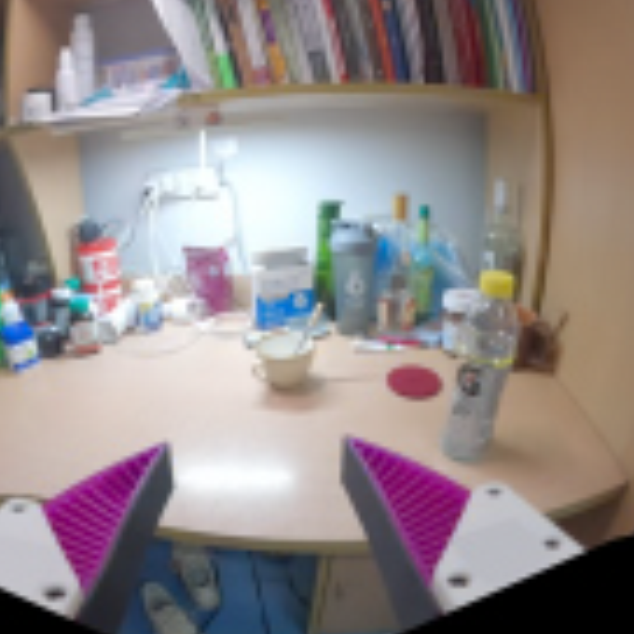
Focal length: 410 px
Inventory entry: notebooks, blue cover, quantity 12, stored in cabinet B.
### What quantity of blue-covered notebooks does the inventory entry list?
The entry lists 12 notebooks.

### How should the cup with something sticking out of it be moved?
Keep it upright and move slowly

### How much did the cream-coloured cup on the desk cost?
The photo doesn't show what the cup cost, so I can't tell.

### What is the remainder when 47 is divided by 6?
Five

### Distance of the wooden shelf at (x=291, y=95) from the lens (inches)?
22.9 inches

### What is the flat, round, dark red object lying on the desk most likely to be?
A coaster

